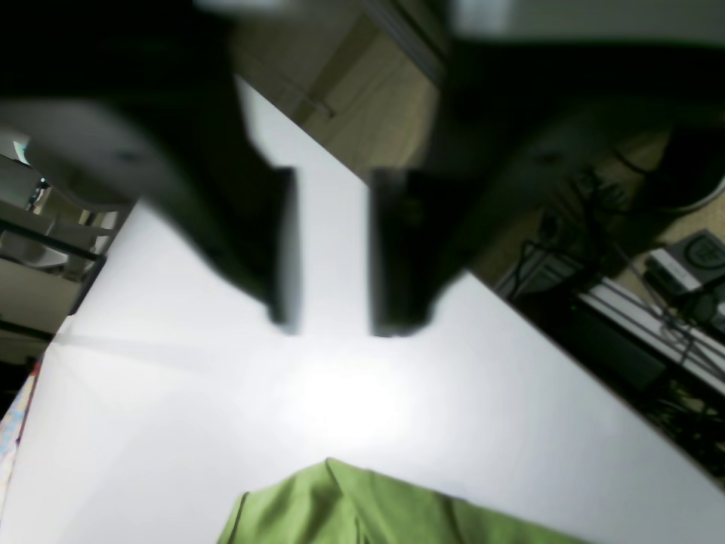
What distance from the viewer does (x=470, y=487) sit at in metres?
0.175

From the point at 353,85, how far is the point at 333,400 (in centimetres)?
194.3

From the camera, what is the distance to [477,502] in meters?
0.171

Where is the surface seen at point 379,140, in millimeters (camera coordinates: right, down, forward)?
(68, -526, 1626)

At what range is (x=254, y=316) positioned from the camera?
0.343 m

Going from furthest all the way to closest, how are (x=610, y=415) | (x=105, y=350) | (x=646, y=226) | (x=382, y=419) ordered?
(x=646, y=226)
(x=105, y=350)
(x=382, y=419)
(x=610, y=415)

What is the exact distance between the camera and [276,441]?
265 mm

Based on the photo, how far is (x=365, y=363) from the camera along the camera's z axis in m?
0.240

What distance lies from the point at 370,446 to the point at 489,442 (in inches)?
2.60

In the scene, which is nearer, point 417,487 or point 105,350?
point 417,487

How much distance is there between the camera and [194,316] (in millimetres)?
426

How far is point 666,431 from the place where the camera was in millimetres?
685

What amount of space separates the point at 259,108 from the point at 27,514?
2.122 ft

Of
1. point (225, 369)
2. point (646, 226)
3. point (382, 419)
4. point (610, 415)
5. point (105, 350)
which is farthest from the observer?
point (646, 226)

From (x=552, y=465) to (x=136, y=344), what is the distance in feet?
1.683

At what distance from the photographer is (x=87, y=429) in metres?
0.515

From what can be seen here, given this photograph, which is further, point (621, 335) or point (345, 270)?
point (621, 335)

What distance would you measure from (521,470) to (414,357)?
7.1cm

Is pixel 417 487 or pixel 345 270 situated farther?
pixel 345 270

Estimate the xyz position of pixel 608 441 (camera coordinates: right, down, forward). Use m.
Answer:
(0.087, 0.060, 0.151)

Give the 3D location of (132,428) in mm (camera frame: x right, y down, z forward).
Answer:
(-245, 167, 422)

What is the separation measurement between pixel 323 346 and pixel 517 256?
0.810 metres

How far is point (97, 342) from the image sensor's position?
634 millimetres
